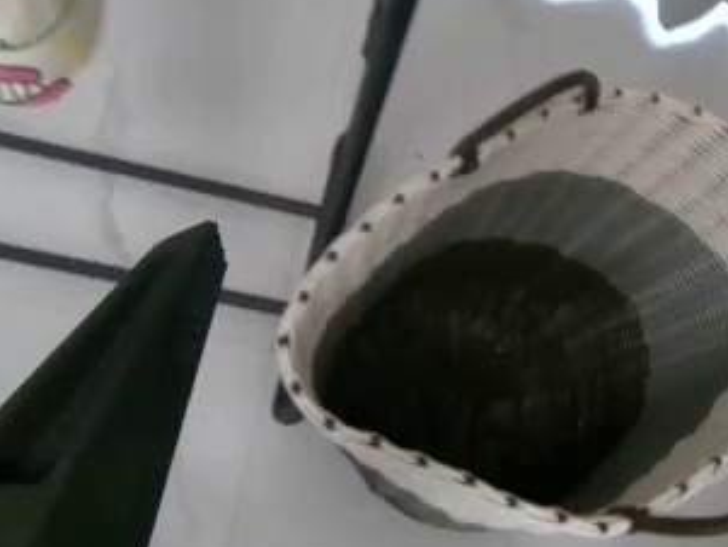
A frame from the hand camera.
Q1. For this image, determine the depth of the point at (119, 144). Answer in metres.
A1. 1.043 m

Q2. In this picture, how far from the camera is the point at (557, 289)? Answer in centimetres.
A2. 94.4 cm

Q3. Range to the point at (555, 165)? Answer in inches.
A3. 29.4 in

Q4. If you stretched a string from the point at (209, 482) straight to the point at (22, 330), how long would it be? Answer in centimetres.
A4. 27.5 cm

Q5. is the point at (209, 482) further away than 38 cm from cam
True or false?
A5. True

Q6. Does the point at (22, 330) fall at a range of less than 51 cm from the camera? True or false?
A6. False

